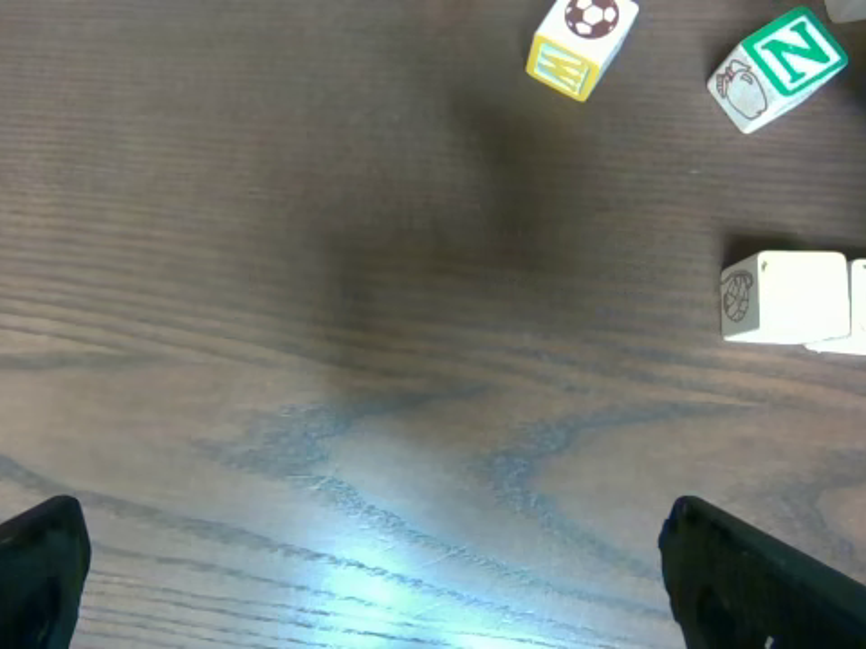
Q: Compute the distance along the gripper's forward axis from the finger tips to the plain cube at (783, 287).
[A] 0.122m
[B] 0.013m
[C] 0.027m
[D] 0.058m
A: [A] 0.122m
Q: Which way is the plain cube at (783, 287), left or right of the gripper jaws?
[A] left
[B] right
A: [B] right
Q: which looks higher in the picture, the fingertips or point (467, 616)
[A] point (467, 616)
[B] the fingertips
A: [B] the fingertips
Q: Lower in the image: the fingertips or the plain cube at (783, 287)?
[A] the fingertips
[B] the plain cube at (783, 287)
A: [A] the fingertips
